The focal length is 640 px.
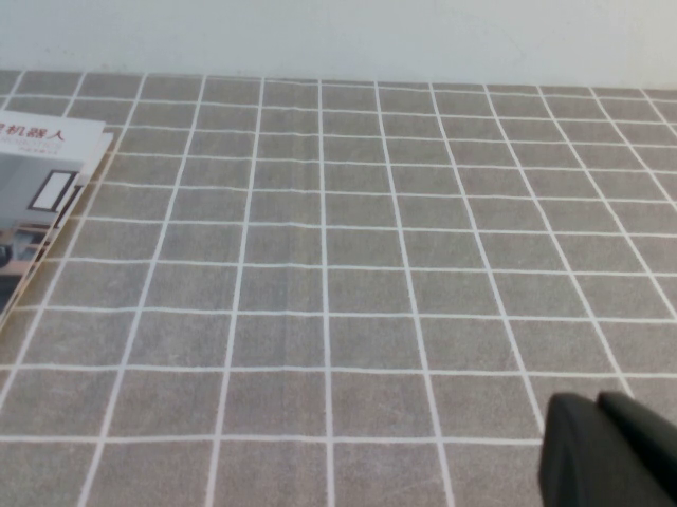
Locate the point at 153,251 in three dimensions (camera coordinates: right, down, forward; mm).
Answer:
(-106, -9, 373)

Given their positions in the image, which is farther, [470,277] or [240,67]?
[240,67]

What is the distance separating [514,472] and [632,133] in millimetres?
365

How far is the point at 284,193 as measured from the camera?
430 mm

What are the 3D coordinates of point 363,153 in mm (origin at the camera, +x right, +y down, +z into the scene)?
(20, -85, 477)

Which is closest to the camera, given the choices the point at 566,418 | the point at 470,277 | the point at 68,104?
the point at 566,418

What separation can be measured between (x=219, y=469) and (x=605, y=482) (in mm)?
211

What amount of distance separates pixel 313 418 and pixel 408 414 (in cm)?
4.4

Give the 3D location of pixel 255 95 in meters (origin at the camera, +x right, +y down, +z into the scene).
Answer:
(-0.067, -0.143, 0.535)

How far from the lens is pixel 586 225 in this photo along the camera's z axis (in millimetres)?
429

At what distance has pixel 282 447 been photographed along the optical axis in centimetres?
28.1

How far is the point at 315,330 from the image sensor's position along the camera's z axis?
0.336 meters

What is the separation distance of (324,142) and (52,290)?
0.750 ft

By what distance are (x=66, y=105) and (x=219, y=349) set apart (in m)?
0.283

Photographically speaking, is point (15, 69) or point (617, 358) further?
point (15, 69)

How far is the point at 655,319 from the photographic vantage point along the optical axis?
0.364m

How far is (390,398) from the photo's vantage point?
30.6 cm

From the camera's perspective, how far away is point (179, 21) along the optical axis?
21.20 inches

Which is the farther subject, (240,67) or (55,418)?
(240,67)

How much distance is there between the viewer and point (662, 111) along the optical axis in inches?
22.54

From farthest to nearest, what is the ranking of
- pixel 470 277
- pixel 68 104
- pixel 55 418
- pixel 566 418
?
pixel 68 104
pixel 470 277
pixel 55 418
pixel 566 418

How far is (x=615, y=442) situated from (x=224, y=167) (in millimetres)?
384

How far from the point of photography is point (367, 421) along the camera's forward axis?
29.5cm
